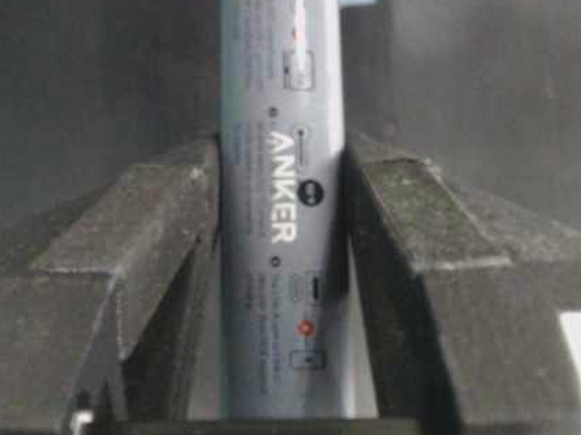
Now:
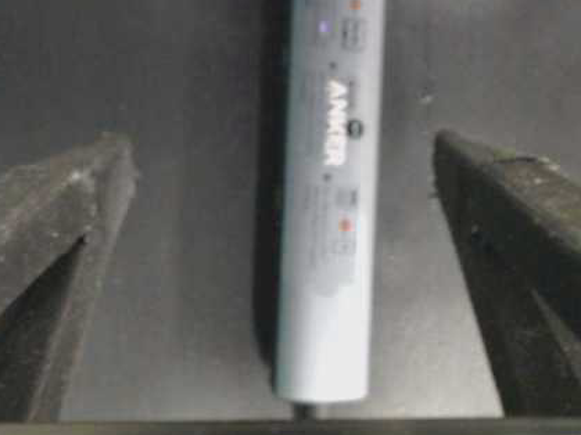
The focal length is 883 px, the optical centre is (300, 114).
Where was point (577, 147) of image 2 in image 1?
[534, 169]
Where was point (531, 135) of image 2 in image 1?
[490, 159]
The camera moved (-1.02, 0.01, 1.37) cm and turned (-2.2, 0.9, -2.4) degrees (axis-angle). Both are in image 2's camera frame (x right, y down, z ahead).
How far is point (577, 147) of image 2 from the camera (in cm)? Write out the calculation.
Same point in image 1: (534, 169)
Lens distortion: small
Corrected for the turn = (534, 169) rotated by (2.2, -0.9, 2.4) degrees = (517, 144)
Disparity in x = 517 - 577 = -60 px
Pixels from centre = 517 - 300 = 217 px
Depth = (focal length × move right - pixels from centre × move ahead) / disparity = (883 × (-1.02) - 217 × 1.37) / (-60) = (-900.66 - 297.29) / (-60) = -1197.95 / (-60) = 20.0 cm
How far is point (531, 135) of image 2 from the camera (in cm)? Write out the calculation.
Same point in image 1: (490, 159)
Lens distortion: small
Corrected for the turn = (490, 159) rotated by (2.2, -0.9, 2.4) degrees = (474, 133)
Disparity in x = 474 - 531 = -57 px
Pixels from centre = 474 - 300 = 174 px
Depth = (focal length × move right - pixels from centre × move ahead) / disparity = (883 × (-1.02) - 174 × 1.37) / (-57) = (-900.66 - 238.38) / (-57) = -1139.04 / (-57) = 20.0 cm
